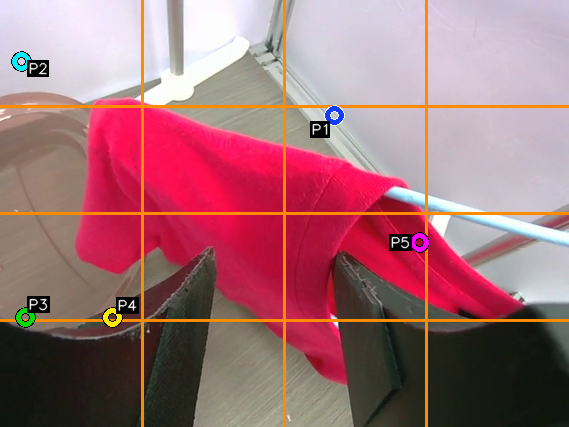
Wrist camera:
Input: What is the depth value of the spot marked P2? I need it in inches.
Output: 19.5 in
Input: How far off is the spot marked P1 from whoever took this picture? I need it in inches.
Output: 31.0 in
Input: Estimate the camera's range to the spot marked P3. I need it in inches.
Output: 17.7 in
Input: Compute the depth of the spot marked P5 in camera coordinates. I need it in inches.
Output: 5.4 in
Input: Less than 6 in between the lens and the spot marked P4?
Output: Yes
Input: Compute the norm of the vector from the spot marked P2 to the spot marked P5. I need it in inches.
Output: 23.8 in
